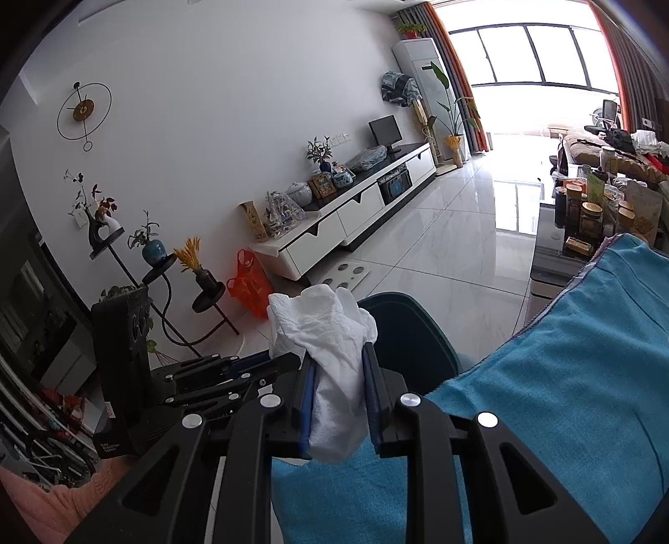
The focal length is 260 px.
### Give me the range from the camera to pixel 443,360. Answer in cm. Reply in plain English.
Relative to the camera, pixel 443,360 sits at a depth of 23.9 cm.

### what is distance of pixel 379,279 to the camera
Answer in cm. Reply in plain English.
Pixel 379,279 is at a depth of 143.8 cm.

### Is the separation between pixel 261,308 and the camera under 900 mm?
Nope.

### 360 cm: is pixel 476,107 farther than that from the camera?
Nope.

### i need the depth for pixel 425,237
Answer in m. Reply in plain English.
Relative to the camera, pixel 425,237 sits at a depth of 1.610 m.

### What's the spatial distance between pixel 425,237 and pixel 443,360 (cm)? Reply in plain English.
A straight line from pixel 425,237 to pixel 443,360 would be 150.8 cm long.

